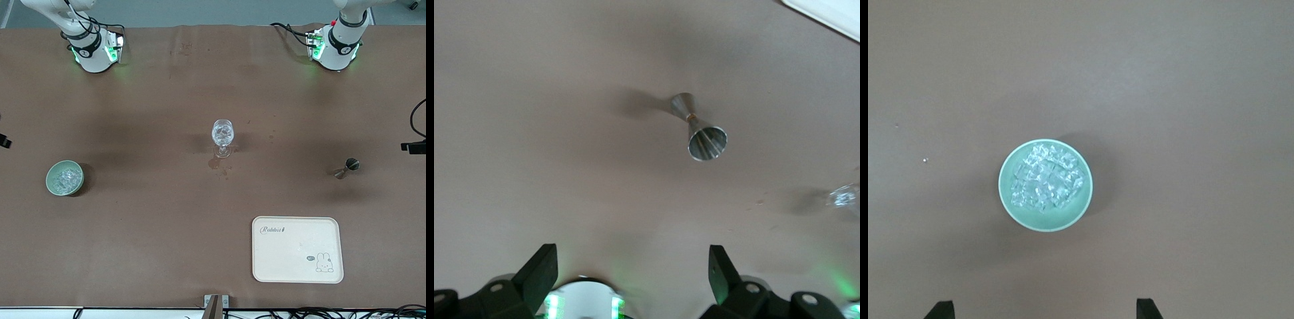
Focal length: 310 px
How far forward of the tool tip is the bowl at (1083, 206), along the tool axis? (in centimeters) Round it.

28 centimeters

Relative to my fingertips, how far to the side is the bowl at (1083, 206)? (in centimeters) Round it.

right 4 centimeters

Move the end effector until it points at the ice at (1045, 183) — how far in each direction, sideways and vertical? (in centimeters) Round it.

left 2 centimeters, up 4 centimeters

